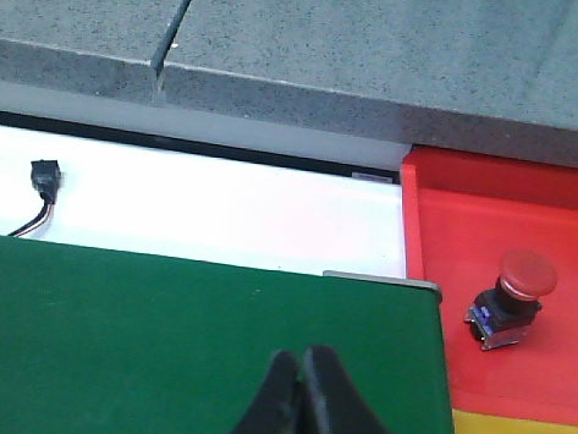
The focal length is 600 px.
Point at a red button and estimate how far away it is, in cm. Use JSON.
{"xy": [527, 276], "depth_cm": 39.7}
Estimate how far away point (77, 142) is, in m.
0.54
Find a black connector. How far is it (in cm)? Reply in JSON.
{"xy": [47, 175], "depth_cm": 49.1}
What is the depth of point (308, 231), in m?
0.51
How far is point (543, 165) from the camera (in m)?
0.52
